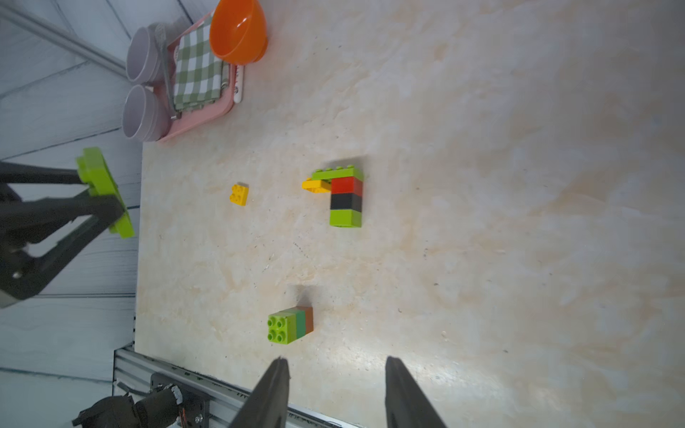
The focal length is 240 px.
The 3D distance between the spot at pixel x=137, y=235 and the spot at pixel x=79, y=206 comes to 24.8 inches.
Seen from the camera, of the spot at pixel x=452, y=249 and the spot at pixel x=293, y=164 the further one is the spot at pixel x=293, y=164.
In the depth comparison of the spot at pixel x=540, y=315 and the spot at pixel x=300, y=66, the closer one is the spot at pixel x=540, y=315.
